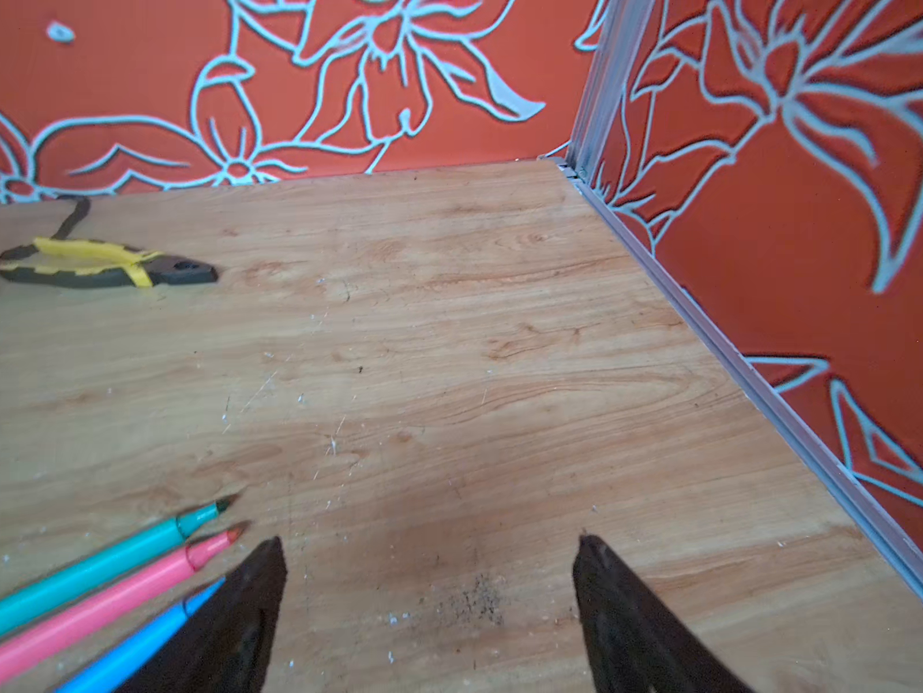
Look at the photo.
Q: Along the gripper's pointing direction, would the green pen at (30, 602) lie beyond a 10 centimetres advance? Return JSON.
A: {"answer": false}
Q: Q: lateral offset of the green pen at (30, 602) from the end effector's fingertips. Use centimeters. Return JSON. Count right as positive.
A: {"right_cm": -19.4}
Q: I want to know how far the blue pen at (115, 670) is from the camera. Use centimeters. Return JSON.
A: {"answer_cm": 17.5}
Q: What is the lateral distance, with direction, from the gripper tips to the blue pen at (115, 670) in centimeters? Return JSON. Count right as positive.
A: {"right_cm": -14.1}
